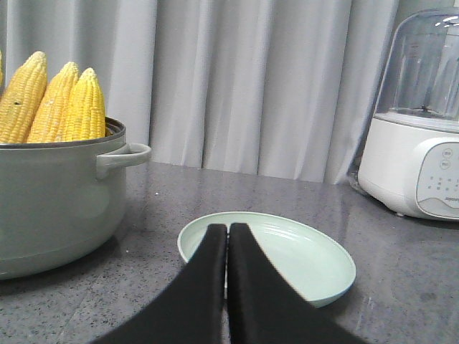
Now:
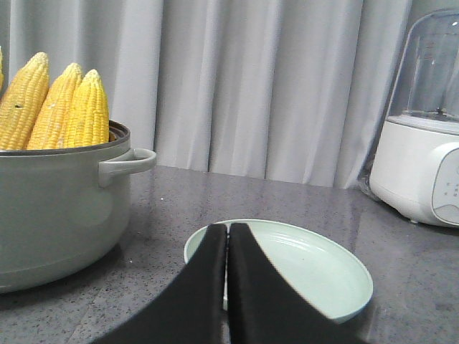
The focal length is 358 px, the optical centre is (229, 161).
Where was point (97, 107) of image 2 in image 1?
[93, 104]
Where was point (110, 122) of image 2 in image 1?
[106, 118]
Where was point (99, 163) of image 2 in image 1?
[96, 157]
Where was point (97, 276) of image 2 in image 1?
[94, 264]
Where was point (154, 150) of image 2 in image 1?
[149, 145]
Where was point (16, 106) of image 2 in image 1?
[16, 103]
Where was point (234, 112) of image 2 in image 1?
[227, 109]
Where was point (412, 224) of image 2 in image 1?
[398, 217]
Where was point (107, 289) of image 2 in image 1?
[104, 276]
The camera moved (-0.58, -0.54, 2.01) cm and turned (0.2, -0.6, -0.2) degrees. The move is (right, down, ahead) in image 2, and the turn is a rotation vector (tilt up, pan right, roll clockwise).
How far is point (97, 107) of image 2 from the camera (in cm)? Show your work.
In image 1: (93, 104)
Lens distortion: small
Corrected for the turn = (93, 104) rotated by (-0.2, 0.6, 0.2) degrees = (98, 105)
Shift in y = 105 - 107 = -2 px, too small to triangulate
Estimated depth: about 41.2 cm
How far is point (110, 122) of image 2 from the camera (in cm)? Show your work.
In image 1: (106, 118)
Lens distortion: small
Corrected for the turn = (106, 118) rotated by (-0.2, 0.6, 0.2) degrees = (110, 119)
Shift in y = 119 - 122 = -3 px, too small to triangulate
Estimated depth: about 44.4 cm
